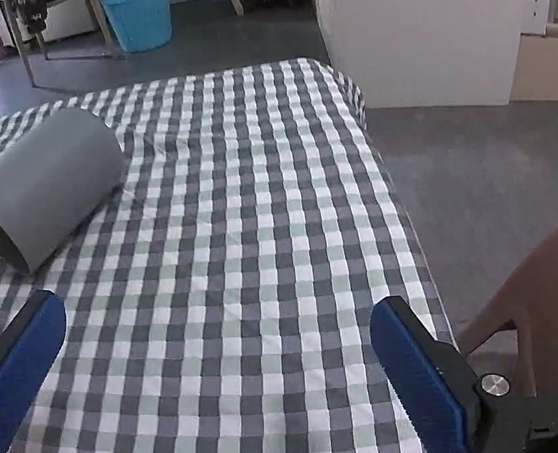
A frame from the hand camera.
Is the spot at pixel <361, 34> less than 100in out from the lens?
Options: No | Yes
Yes
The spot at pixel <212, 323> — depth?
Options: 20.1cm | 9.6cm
20.1cm
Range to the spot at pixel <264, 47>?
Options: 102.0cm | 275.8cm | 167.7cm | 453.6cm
167.7cm
